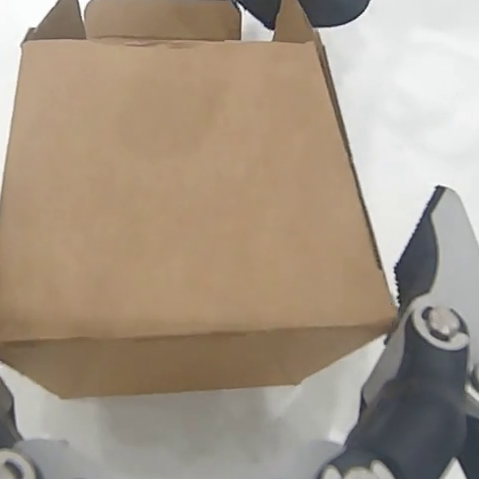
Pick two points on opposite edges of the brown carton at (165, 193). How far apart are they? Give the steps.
Real size ≈ 7.5 cm
Edge pixels: (2, 191), (360, 197)
Apparent size = √((360 - 2)² + (197 - 191)²) = 358 px
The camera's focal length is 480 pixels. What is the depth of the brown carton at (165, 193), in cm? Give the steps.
Distance = focal length · real size / apparent size = 480 · 7.5 / 358 = 10.1 cm
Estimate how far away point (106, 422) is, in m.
0.15
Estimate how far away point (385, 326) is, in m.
0.09
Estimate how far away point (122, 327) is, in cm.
8.7
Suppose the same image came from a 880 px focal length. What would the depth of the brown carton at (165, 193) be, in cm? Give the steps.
Distance = focal length · real size / apparent size = 880 · 7.5 / 358 = 18.4 cm
